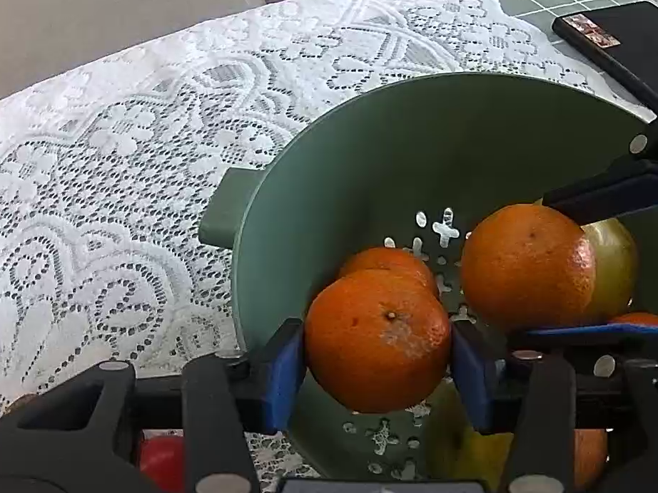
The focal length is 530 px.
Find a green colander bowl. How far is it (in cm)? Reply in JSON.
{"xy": [379, 130], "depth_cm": 22.7}
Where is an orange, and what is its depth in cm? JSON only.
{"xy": [379, 338], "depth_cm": 13.7}
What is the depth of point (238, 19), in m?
0.422
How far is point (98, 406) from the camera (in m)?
0.077
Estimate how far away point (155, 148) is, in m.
0.315
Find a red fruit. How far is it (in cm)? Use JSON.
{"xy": [162, 462], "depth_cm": 17.0}
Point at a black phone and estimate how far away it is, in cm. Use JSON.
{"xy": [628, 40], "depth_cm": 40.2}
